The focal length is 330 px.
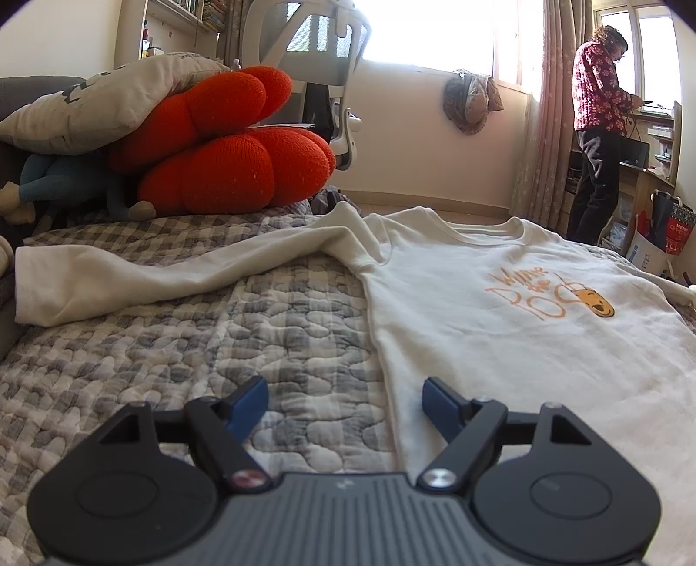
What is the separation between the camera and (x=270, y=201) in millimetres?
465

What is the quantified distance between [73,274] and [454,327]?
1.046 ft

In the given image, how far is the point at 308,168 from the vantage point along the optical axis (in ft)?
1.488

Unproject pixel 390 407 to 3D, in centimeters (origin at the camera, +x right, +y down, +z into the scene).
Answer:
(2.3, 4.7, 14.6)

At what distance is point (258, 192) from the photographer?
1.364 feet

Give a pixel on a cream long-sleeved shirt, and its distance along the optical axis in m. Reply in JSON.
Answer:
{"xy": [500, 313], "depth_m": 0.218}

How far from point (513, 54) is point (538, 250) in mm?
2496

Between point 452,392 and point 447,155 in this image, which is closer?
point 452,392

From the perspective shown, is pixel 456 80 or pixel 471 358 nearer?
pixel 471 358

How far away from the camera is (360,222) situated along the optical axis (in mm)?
317

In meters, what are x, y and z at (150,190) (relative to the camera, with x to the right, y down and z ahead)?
(-0.289, -0.173, 0.405)

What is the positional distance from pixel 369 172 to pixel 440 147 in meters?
0.553

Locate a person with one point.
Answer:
[600,130]

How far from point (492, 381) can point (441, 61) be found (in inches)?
97.32

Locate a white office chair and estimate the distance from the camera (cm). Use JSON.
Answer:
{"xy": [321, 56], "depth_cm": 80.6}

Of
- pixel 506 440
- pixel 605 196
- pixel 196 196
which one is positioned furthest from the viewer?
pixel 605 196

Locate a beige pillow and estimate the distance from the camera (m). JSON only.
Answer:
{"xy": [100, 100], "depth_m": 0.296}

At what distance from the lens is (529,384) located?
6.16 inches

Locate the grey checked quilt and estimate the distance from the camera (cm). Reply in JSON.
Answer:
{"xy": [195, 348], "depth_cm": 18.9}

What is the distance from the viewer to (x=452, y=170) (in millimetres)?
2118

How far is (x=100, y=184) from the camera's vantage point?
0.432 m

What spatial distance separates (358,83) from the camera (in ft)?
6.017
